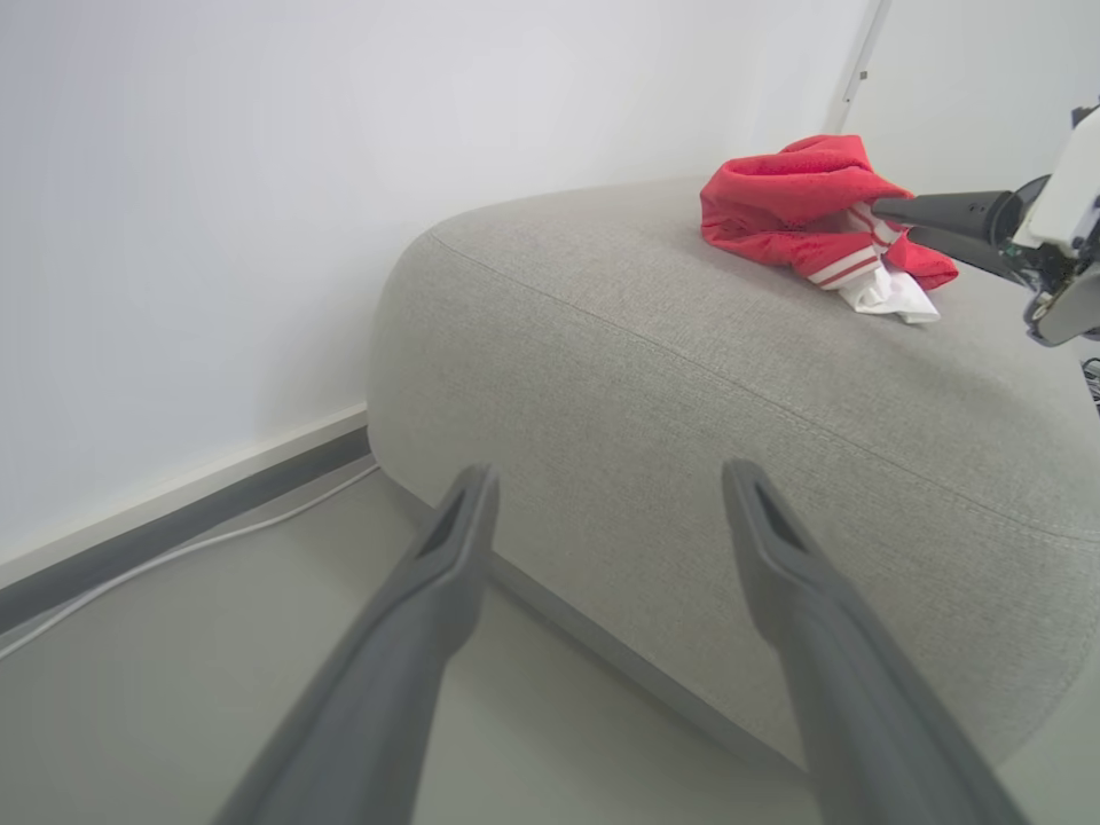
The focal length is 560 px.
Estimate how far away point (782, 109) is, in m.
1.289
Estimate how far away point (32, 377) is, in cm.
37.9
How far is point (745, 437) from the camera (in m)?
0.326
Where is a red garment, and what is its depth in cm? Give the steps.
Pixel: (785, 202)
Edge pixels: (829, 135), (829, 288)
Apparent size = 288 - 135 = 153 px
True size ≈ 11.3 cm
Distance from the camera = focal length * true size / apparent size = 560 * 11.3 / 153 = 41.4 cm
